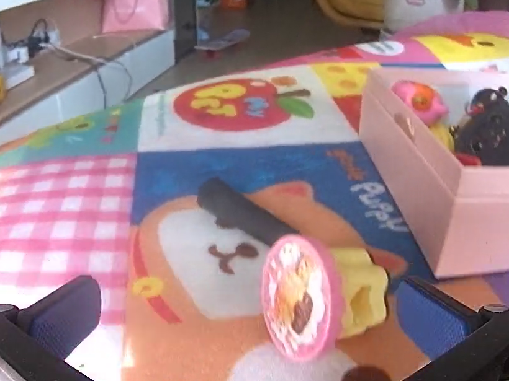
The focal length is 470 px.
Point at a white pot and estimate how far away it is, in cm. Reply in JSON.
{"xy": [405, 8], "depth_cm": 123.2}
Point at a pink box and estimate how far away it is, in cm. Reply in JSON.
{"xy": [474, 221], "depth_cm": 21.9}
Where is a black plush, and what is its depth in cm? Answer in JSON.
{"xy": [505, 134], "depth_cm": 24.8}
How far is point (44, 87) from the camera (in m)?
1.444
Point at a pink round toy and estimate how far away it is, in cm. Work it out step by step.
Pixel: (301, 279)
Edges: (295, 234), (309, 361)
Size in pixels = sqrt((309 - 295)^2 + (361 - 234)^2) = 128 px
Actual size ≈ 5.4 cm
Depth = focal length * actual size / size in pixels = 470 * 5.4 / 128 = 19.8 cm
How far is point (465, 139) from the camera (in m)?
0.271
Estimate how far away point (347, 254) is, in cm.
19.7
